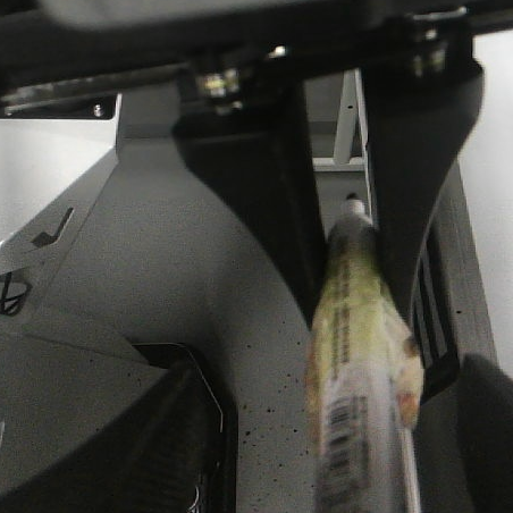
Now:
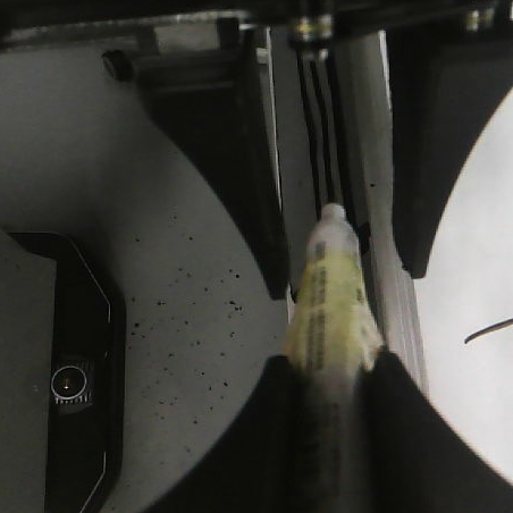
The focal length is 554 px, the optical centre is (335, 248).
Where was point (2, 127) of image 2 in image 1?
[135, 248]
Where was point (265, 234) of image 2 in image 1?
moved
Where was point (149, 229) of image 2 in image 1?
[259, 336]
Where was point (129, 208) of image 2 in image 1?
[242, 316]
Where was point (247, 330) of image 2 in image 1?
hidden
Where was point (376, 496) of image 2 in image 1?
on the gripper
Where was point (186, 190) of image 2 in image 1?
hidden
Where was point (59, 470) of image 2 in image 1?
out of view
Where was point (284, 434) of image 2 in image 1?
on the gripper
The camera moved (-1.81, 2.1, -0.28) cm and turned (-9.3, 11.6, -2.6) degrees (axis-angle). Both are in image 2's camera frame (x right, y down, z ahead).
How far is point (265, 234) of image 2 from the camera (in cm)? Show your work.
Match in image 1: it moved, so can't triangulate
Depth by eye ≈ 14.1 cm
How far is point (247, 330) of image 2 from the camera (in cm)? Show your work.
Match in image 1: hidden, so can't triangulate
Depth by eye ≈ 105.8 cm
